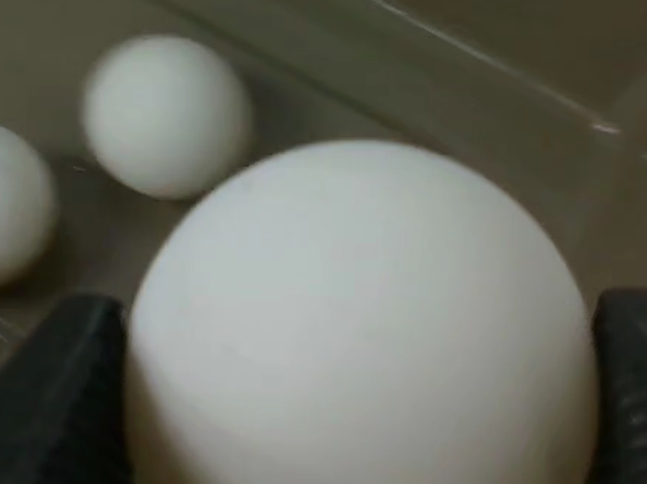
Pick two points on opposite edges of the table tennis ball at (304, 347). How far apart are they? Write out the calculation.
Actual span ≈ 3.7 cm
Edge pixels: (129, 347), (590, 347)
Span in the image = 590 − 129 = 461 px
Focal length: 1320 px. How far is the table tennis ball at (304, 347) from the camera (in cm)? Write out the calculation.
Distance = focal length × actual span / span in the image = 1320 × 3.7 / 461 = 10.6 cm
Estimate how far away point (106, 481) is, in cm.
10.4
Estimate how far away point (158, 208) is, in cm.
34.6
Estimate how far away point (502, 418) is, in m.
0.100
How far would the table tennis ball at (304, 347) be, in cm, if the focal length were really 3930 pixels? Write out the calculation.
Distance = focal length × actual span / span in the image = 3930 × 3.7 / 461 = 31.5 cm
